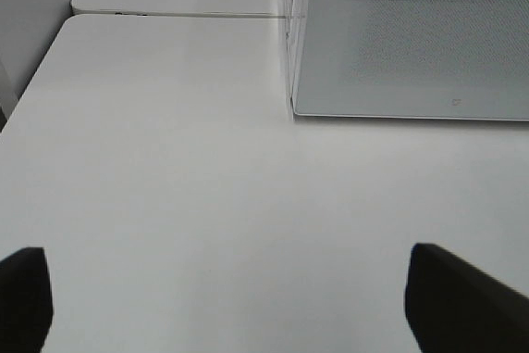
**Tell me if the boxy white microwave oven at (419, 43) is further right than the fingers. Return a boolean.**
True

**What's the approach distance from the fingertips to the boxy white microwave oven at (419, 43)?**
Around 0.332 m

